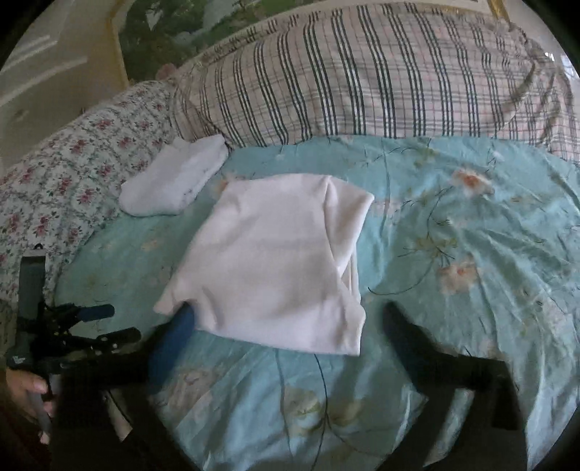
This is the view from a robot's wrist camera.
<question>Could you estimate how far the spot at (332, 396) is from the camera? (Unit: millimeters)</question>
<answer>161 mm</answer>
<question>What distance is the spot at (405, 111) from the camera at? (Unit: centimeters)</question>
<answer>42.6 cm</answer>
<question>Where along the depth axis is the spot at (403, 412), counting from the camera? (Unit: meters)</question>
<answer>0.121 m</answer>
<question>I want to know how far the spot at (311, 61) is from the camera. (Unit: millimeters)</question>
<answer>426 mm</answer>
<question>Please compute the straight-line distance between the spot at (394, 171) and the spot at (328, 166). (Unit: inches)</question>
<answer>5.9 in</answer>
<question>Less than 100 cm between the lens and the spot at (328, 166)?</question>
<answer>Yes</answer>
